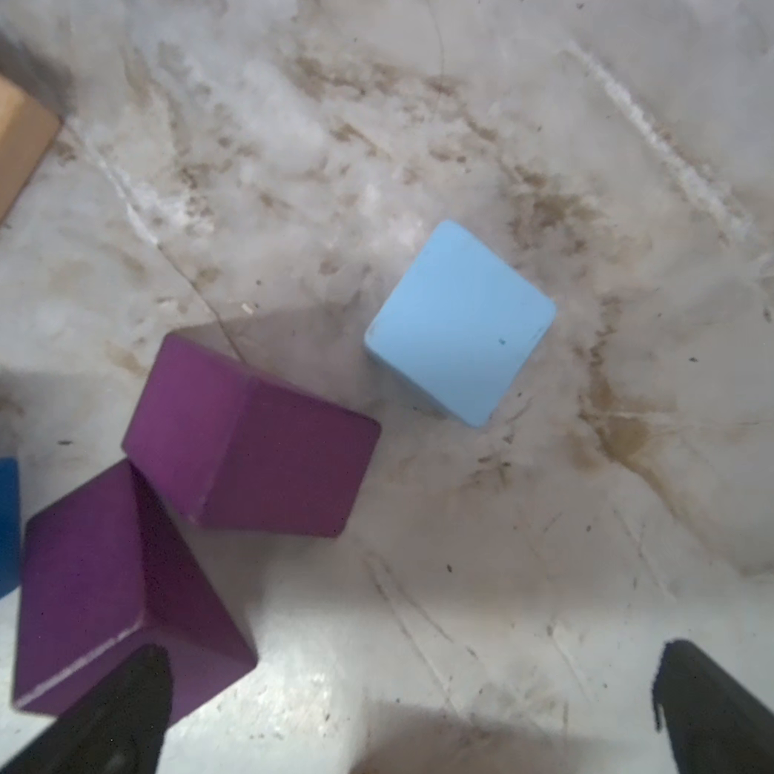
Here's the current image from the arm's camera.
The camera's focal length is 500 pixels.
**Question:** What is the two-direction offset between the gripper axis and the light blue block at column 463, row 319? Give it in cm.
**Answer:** right 0.9 centimetres; up 5.4 centimetres

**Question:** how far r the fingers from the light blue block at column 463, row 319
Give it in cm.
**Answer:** approximately 6.4 centimetres

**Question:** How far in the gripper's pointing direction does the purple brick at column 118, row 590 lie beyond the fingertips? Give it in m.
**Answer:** approximately 0.010 metres

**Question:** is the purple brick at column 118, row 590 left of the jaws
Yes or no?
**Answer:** yes

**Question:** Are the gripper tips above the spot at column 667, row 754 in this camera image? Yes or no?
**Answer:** yes

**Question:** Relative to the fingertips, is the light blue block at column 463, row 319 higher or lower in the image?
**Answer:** higher

